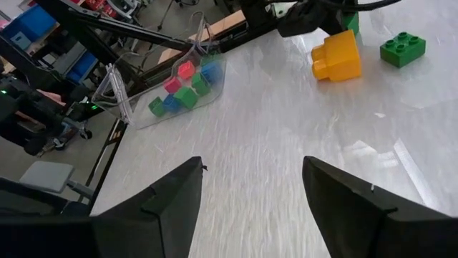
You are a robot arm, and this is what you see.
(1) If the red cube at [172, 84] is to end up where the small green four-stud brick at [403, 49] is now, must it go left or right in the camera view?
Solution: right
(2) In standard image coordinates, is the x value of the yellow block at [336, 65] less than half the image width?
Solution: no
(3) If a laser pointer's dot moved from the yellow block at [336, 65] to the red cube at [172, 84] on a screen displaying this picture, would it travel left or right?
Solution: left
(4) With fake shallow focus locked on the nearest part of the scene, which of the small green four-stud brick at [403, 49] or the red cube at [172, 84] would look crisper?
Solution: the small green four-stud brick
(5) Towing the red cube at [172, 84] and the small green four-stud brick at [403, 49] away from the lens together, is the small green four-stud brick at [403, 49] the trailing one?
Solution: yes
